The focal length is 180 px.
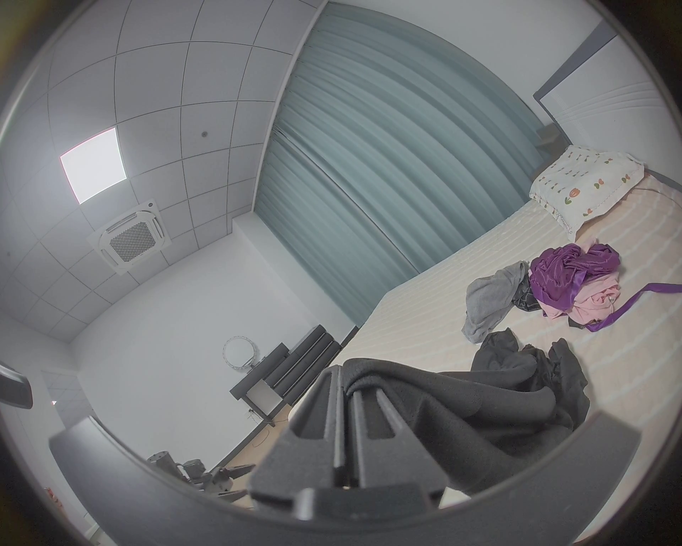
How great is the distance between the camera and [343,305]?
10.004 feet

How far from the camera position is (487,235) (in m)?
0.987

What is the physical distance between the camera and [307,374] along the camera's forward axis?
2436mm

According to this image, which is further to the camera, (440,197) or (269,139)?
(269,139)

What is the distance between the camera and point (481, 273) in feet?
2.450

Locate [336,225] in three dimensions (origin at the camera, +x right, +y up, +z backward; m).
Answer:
(-0.041, 0.585, -2.214)

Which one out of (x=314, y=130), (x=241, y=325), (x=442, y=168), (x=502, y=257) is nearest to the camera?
(x=502, y=257)

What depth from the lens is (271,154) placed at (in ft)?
7.192

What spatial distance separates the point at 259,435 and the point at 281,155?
392.2cm

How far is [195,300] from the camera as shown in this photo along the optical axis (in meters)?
2.452

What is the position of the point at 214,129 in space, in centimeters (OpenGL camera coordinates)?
(-133.7, 152.1, -139.8)

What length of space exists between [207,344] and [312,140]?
10.134ft

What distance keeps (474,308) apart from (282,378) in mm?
2549

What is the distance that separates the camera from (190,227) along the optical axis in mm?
2239

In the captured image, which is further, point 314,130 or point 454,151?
point 314,130

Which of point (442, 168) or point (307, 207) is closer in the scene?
point (442, 168)

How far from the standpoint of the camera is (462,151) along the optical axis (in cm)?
108.1

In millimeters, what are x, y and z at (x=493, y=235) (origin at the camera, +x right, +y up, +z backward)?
(943, 234, -921)

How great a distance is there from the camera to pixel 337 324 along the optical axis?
3007 millimetres

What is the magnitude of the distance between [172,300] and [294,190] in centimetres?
255.7

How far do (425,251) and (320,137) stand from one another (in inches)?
63.65

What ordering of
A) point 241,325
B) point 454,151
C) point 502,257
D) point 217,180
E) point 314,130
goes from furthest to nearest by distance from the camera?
1. point 241,325
2. point 217,180
3. point 314,130
4. point 454,151
5. point 502,257

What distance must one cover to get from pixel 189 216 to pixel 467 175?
10.651 ft
